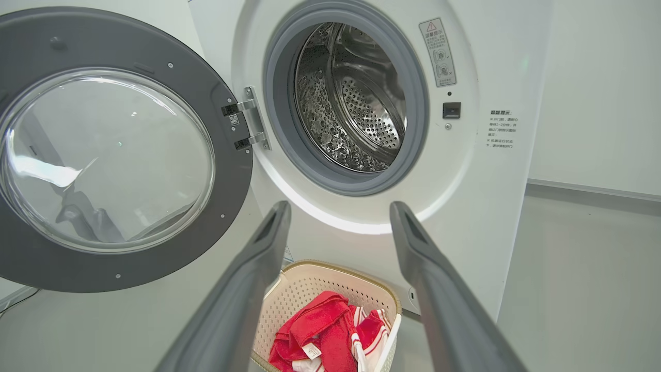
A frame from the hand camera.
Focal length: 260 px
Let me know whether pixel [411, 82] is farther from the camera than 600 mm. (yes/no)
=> no
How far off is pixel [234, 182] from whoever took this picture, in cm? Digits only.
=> 49.2
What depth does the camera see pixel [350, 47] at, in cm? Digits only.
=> 65.7
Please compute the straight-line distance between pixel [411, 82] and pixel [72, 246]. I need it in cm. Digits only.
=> 48.4
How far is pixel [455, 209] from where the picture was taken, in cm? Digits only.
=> 33.9
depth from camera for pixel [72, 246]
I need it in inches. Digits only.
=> 12.9
